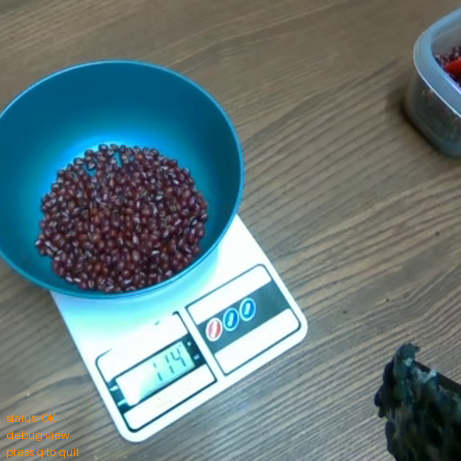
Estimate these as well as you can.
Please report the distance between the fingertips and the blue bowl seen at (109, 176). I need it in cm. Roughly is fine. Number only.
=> 26
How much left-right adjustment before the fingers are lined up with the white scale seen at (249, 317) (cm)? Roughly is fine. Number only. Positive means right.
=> 6
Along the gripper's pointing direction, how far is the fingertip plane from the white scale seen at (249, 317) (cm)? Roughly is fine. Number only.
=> 19
